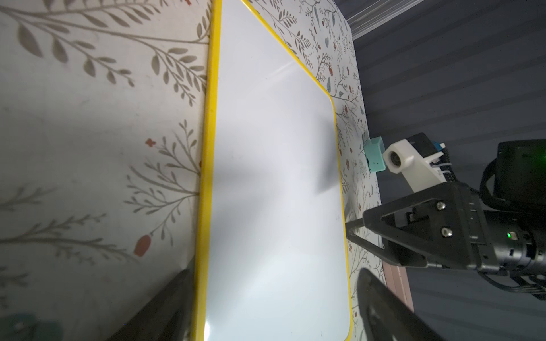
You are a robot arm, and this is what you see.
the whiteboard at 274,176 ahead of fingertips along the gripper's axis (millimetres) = 80
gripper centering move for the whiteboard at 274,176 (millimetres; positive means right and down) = (+2, -11)
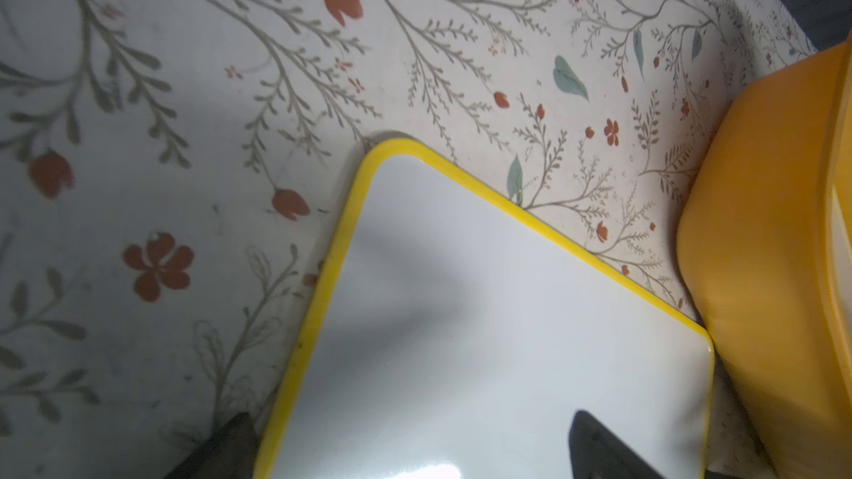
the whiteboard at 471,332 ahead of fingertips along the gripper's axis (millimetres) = 44
